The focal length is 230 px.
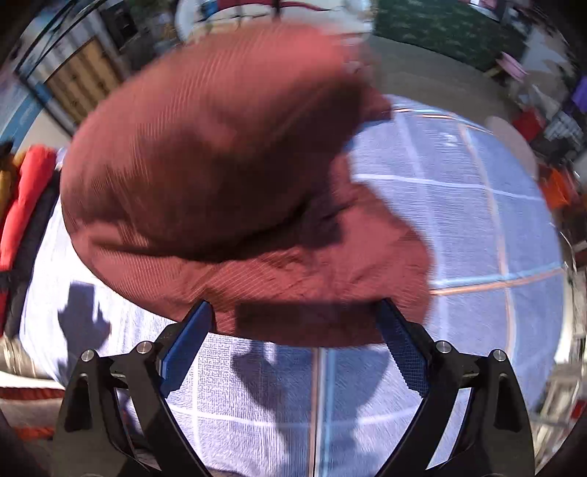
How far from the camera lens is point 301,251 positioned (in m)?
0.108

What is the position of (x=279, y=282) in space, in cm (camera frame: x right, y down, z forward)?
(-0.6, 2.2, 10.7)

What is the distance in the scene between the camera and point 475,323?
0.663 feet

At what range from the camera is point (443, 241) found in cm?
24.5

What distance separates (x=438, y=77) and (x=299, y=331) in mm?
1933

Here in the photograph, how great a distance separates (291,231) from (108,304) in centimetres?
32.2

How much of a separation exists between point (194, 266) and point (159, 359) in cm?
5.2

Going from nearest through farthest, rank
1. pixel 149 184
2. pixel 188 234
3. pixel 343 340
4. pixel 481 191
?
pixel 149 184 → pixel 188 234 → pixel 343 340 → pixel 481 191

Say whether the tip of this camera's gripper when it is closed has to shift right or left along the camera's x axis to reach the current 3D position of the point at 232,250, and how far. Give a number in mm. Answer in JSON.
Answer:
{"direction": "left", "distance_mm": 31}

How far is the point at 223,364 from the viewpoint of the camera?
0.701ft

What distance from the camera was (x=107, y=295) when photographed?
24.6cm

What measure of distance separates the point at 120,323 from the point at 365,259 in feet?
1.055

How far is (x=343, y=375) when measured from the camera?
0.199 metres

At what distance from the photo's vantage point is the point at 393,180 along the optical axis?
28.3cm

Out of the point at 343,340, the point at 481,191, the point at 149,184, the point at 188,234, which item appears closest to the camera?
the point at 149,184

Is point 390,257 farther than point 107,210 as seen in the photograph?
Yes

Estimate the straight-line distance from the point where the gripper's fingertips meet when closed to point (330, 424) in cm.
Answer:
17.9

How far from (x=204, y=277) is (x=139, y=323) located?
0.728ft

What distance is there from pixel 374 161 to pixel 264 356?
29.0 cm

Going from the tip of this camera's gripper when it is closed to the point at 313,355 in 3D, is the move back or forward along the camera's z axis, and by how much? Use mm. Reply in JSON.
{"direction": "forward", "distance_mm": 82}

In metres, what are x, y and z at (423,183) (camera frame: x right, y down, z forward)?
(0.189, -0.076, 0.275)

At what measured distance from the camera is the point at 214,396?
0.198 m

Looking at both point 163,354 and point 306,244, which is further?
point 306,244

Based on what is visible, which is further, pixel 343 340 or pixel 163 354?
pixel 343 340

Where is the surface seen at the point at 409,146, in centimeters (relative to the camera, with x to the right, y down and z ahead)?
(18.3, -14.0, 29.6)

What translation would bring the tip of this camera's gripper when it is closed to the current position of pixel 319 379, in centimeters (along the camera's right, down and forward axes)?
(2.8, 11.3, 7.1)

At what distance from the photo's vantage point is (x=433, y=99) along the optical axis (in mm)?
1001
